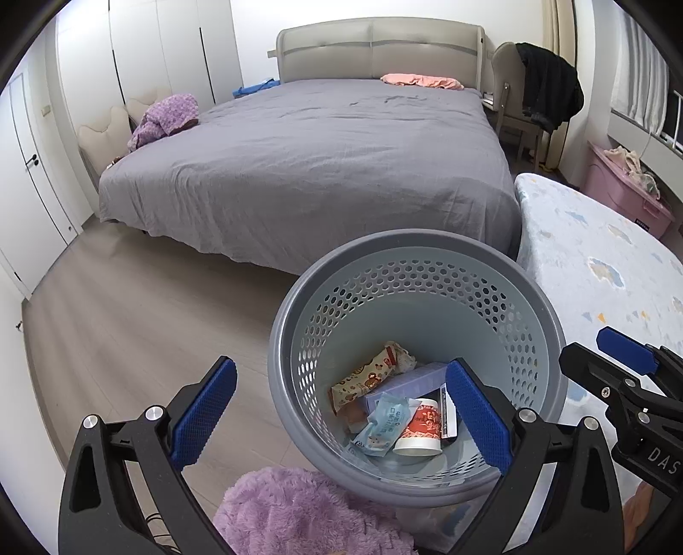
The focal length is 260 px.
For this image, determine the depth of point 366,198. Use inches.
~15.4 inches
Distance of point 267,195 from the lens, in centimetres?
~46.9 centimetres
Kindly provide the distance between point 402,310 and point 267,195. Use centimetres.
~32.8 centimetres
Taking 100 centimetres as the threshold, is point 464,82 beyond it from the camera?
yes
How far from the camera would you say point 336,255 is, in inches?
~10.4 inches
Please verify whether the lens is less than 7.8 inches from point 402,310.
no
